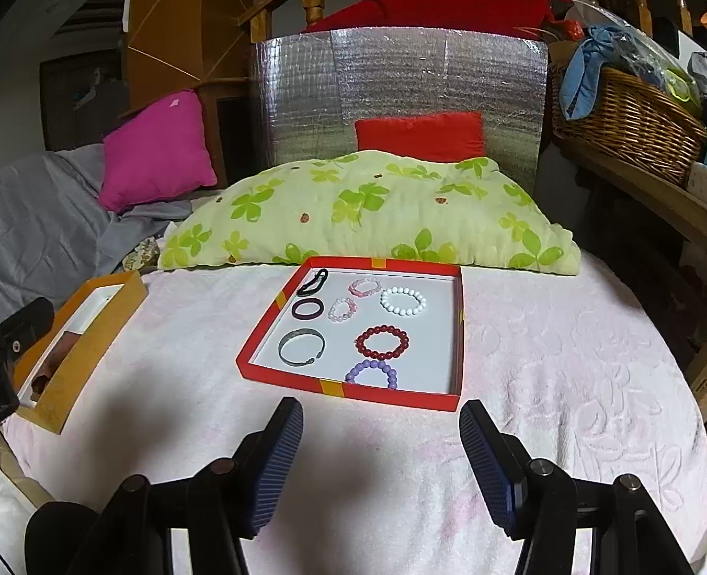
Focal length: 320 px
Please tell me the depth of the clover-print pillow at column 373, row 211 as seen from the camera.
approximately 23 inches

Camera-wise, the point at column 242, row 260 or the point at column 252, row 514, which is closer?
the point at column 252, row 514

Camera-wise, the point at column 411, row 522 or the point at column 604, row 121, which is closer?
the point at column 411, row 522

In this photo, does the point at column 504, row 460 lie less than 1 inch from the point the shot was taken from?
no

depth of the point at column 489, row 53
approximately 30 inches

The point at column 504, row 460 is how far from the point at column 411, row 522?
approximately 9 inches

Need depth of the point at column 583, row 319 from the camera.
approximately 17 inches

